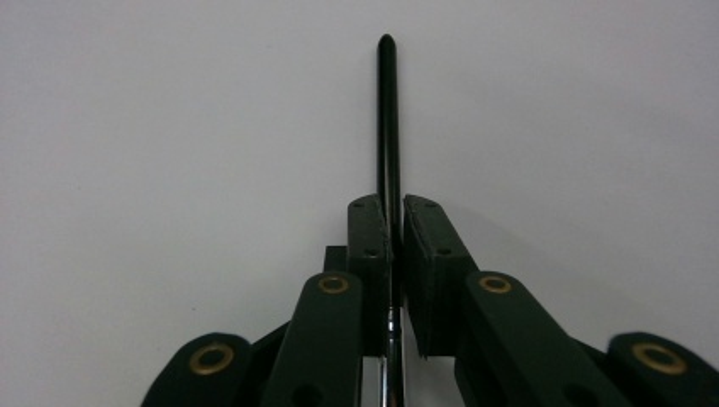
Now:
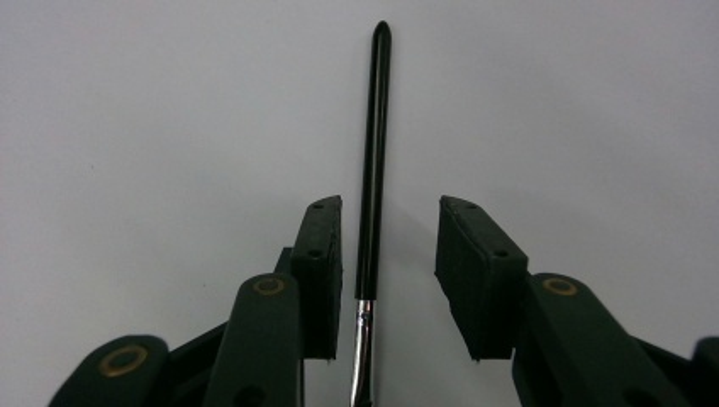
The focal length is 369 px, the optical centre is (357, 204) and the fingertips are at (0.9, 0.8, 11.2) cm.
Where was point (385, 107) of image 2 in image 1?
[396, 111]
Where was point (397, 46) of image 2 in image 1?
[402, 58]
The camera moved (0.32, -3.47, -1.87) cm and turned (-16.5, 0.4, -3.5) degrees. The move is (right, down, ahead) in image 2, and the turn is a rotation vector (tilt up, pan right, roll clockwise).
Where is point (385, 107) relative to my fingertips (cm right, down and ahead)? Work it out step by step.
Same point in image 1: (396, 111)
Lens distortion: small
Without the rotation = (396, 111) rotated by (16.5, -0.4, 3.5) degrees = (408, -11)
Shift in y = -11 − 107 = -118 px
Pixels from centre = -11 − 204 = -215 px
Depth = (focal length × move down − pixels from centre × move ahead) ÷ shift = (369 × (-3.47) − (-215) × (-1.87)) ÷ (-118) = (-1280.43 − 402.05) ÷ (-118) = -1682.48 ÷ (-118) = 14.3 cm
Right of the camera = (x − centre x) × depth ÷ focal length = (385 − 357) × 14.3 ÷ 369 = 1.1 cm
Down from the camera = (y − centre y) × depth ÷ focal length = (107 − 204) × 14.3 ÷ 369 = -3.8 cm
Offset = (right, down, depth) − fingertips = (1.1, -3.8, 14.3) − (0.9, 0.8, 11.2) = (0.2, -4.6, 3.1) cm
Between the fingers? no
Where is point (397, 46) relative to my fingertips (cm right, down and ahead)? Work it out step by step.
Same point in image 1: (402, 58)
Lens distortion: small
Without the rotation = (402, 58) rotated by (16.5, -0.4, 3.5) degrees = (421, -81)
Shift in y = -81 − 46 = -127 px
Pixels from centre = -81 − 204 = -285 px
Depth = (focal length × move down − pixels from centre × move ahead) ÷ shift = (369 × (-3.47) − (-285) × (-1.87)) ÷ (-127) = (-1280.43 − 532.95) ÷ (-127) = -1813.38 ÷ (-127) = 14.3 cm
Right of the camera = (x − centre x) × depth ÷ focal length = (397 − 357) × 14.3 ÷ 369 = 1.6 cm
Down from the camera = (y − centre y) × depth ÷ focal length = (46 − 204) × 14.3 ÷ 369 = -6.1 cm
Offset = (right, down, depth) − fingertips = (1.6, -6.1, 14.3) − (0.9, 0.8, 11.2) = (0.7, -6.9, 3.1) cm
Between the fingers? no
